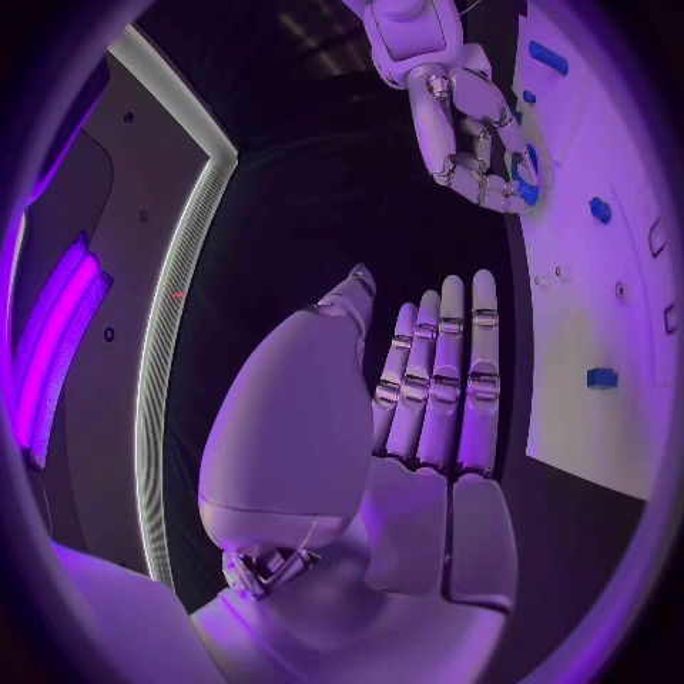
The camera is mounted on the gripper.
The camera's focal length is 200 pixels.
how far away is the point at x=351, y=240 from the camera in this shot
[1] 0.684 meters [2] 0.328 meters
1

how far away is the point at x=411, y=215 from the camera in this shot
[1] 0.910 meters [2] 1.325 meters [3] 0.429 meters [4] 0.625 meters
4

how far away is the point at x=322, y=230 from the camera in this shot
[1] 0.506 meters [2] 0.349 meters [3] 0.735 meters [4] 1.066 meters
3

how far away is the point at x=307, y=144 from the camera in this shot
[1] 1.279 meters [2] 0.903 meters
2

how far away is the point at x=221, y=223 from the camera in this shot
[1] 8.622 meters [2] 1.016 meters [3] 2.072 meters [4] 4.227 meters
2

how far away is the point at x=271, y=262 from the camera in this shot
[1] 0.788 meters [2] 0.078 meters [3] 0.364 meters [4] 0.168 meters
1

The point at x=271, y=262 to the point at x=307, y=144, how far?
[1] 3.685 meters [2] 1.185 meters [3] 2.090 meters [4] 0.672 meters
4

